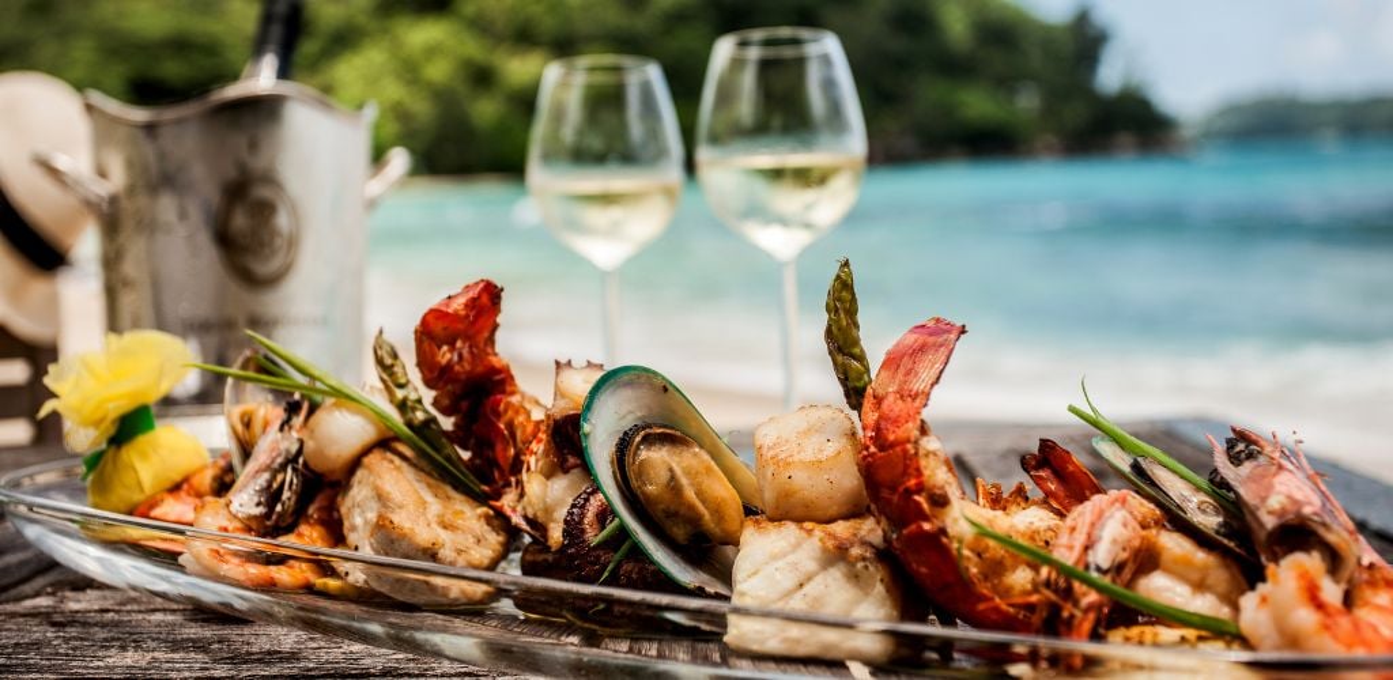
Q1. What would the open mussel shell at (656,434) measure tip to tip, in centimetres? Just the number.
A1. 7.8

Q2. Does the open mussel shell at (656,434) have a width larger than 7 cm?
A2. No

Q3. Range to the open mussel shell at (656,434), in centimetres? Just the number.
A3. 59.5

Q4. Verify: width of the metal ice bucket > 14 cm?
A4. Yes

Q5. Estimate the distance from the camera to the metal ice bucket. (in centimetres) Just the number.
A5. 99.4

